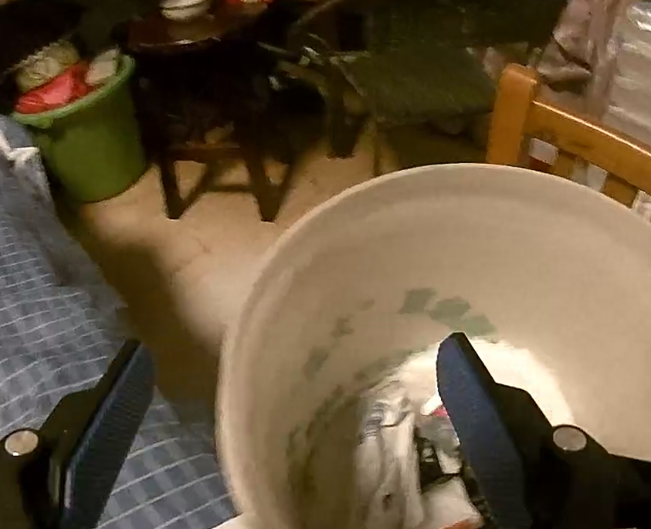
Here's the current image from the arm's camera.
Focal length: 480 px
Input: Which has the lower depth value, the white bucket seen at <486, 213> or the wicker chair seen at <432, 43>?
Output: the white bucket
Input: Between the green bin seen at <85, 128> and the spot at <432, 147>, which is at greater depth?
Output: the spot at <432, 147>
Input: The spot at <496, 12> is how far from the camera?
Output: 583 millimeters
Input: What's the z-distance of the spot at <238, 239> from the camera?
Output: 1044 millimeters
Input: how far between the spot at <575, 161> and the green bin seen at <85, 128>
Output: 1021 millimeters
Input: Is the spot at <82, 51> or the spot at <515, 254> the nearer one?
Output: the spot at <515, 254>
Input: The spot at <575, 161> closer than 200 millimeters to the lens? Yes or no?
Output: no
